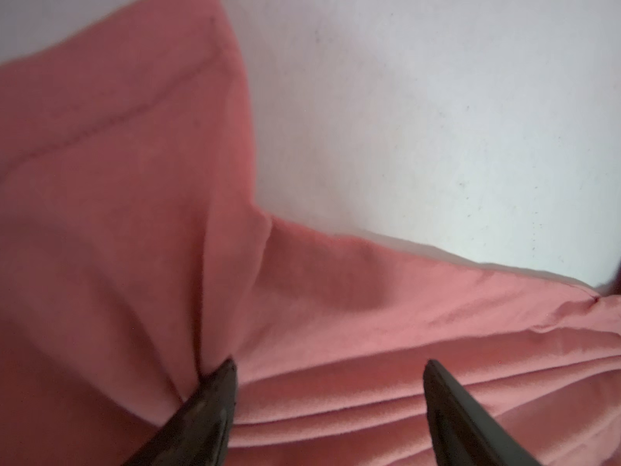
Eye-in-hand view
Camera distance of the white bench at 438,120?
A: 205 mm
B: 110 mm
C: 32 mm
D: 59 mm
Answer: B: 110 mm
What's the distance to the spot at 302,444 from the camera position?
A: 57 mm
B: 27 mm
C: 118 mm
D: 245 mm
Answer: C: 118 mm
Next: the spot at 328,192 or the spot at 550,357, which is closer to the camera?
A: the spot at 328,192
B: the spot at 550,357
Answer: A: the spot at 328,192
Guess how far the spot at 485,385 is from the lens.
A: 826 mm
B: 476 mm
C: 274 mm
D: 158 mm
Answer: D: 158 mm
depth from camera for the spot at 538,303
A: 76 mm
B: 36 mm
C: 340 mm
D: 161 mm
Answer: D: 161 mm
